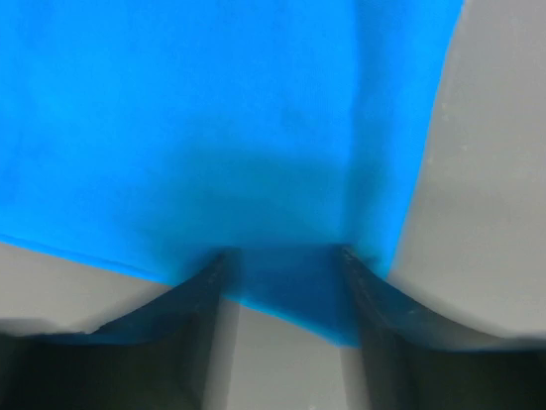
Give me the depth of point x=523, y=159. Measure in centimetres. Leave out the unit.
13.0

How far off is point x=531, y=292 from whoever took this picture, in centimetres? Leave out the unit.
14.2

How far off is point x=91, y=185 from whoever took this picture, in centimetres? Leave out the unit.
15.9

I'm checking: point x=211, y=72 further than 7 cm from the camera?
Yes

